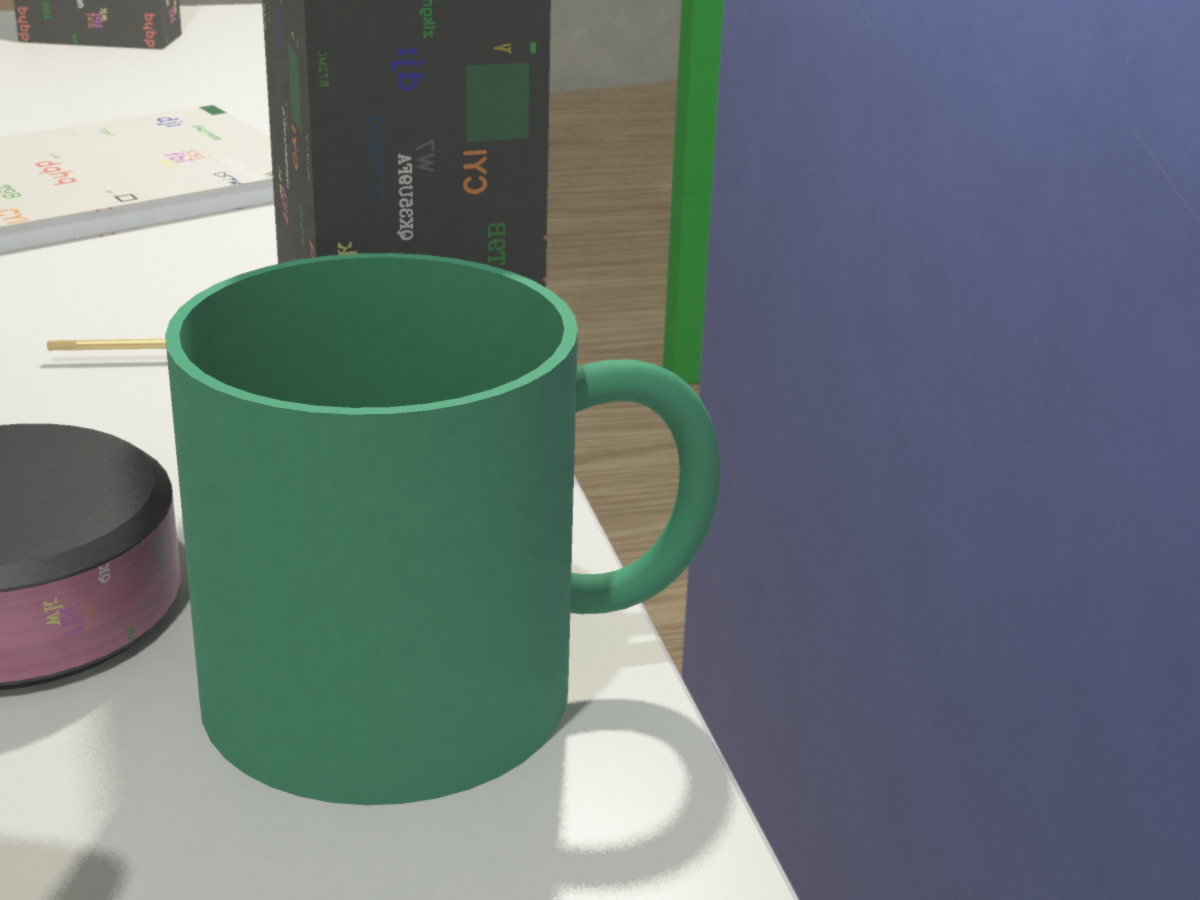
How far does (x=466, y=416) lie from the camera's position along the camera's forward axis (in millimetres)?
343

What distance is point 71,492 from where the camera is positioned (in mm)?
432

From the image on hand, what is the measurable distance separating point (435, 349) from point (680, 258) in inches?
67.59

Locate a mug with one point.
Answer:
[399,522]

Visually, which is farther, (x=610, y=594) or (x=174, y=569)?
(x=174, y=569)

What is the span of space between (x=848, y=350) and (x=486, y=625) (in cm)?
67.1

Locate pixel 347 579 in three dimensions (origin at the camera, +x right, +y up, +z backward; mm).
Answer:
(-53, -27, -353)

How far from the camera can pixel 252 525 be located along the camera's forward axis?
0.354 metres

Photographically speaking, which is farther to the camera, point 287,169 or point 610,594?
point 287,169

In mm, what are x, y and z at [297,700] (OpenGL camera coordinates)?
(-66, -55, -370)

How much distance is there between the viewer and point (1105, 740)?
76.4cm

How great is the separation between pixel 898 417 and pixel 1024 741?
0.201 metres

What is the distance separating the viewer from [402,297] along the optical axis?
418mm

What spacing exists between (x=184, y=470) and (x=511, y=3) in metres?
0.147

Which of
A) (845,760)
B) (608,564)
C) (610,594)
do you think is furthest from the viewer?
(845,760)

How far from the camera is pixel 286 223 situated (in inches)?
19.40

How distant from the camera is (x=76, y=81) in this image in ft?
2.961

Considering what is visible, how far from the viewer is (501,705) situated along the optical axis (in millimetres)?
382
